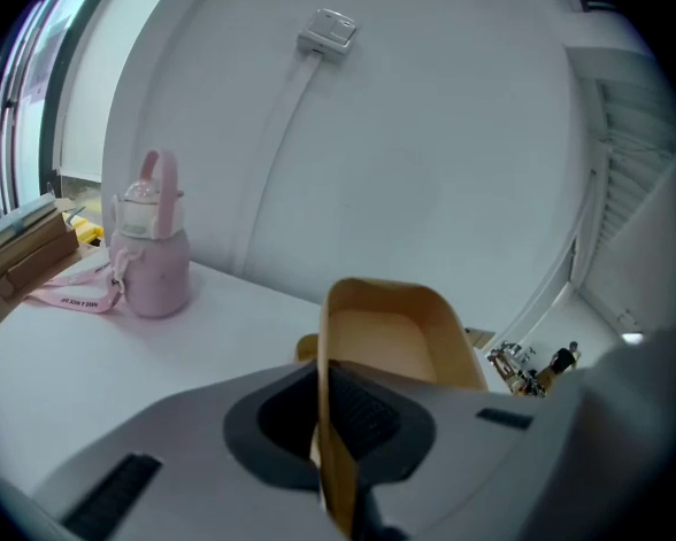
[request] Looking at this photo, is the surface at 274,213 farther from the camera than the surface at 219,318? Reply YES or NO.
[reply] YES
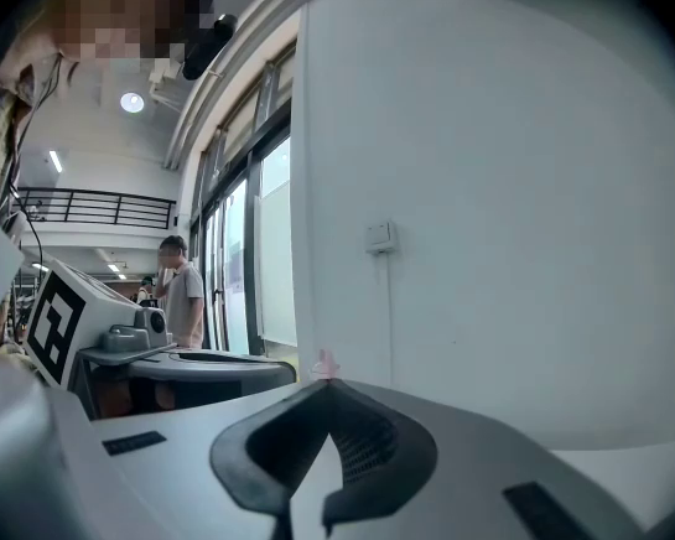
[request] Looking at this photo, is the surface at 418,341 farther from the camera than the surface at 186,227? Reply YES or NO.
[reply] NO
